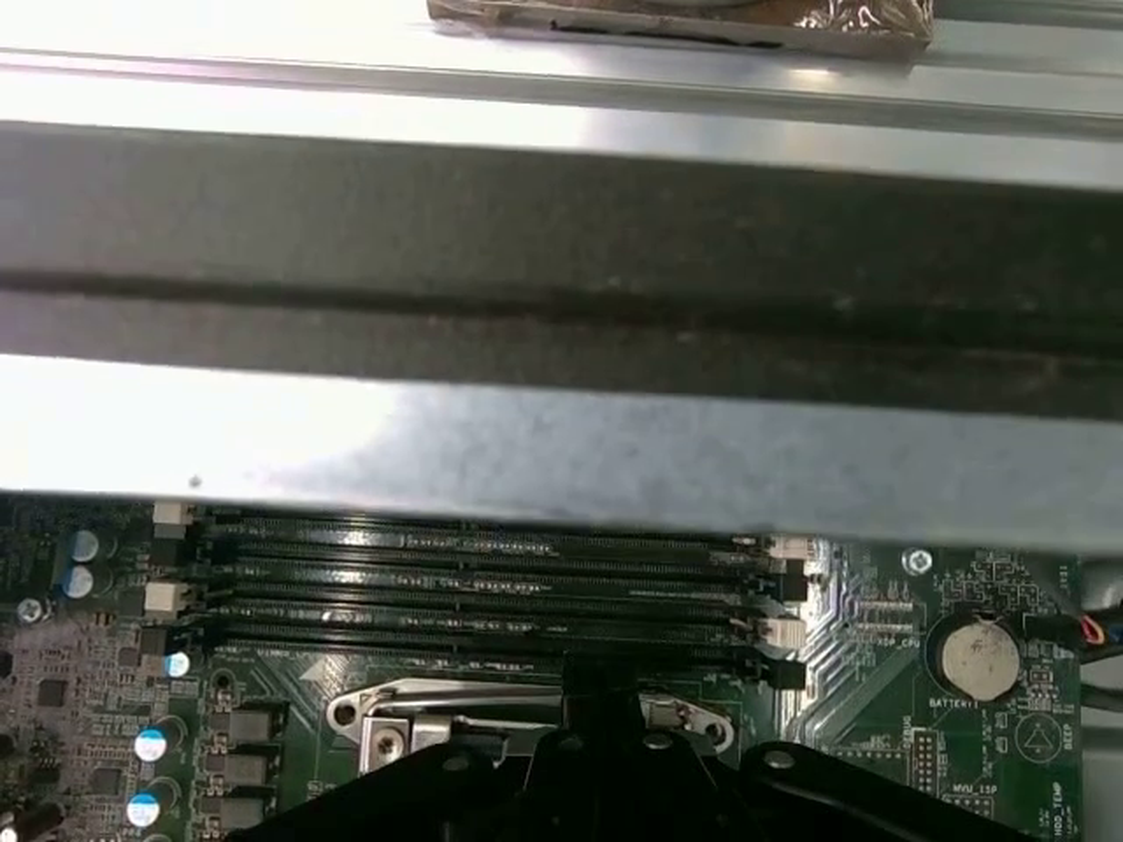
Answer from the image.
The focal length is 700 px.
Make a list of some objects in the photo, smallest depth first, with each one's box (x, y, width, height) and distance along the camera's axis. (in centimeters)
1. silver metal rail: [0, 356, 1123, 195], 3.4 cm
2. green computer motherboard: [0, 498, 1081, 344], 16.7 cm
3. silver metal rail: [0, 0, 1123, 189], 22.2 cm

